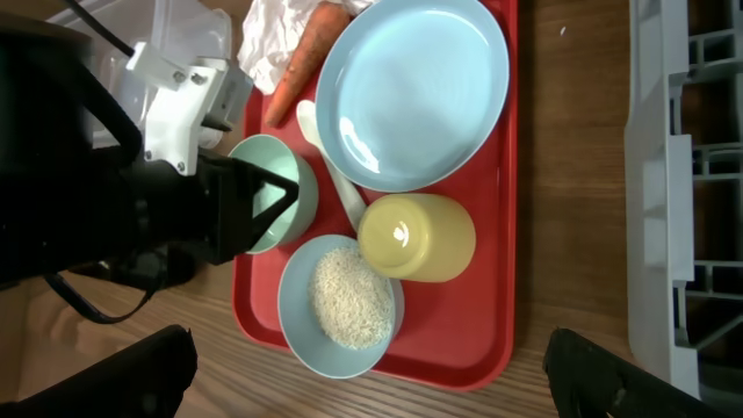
To bring the white tissue to the red tray at column 453, row 344, should the robot move it toward the left or the right side of the image?
1: right
2: left
1
With the white tissue as the reference, is the red tray at column 453, row 344 down or up on screen?
1: up
2: down
2
With the yellow cup as the goal, is the required motion of the white tissue to the left or to the right in the image?
1: right
2: left
1
The yellow cup is where the white tissue needs to go. Does it have to move closer to the camera or farther from the camera?
1: farther
2: closer
2
As seen in the frame, should the yellow cup be carried up or down to reach the white tissue?
1: up
2: down
1
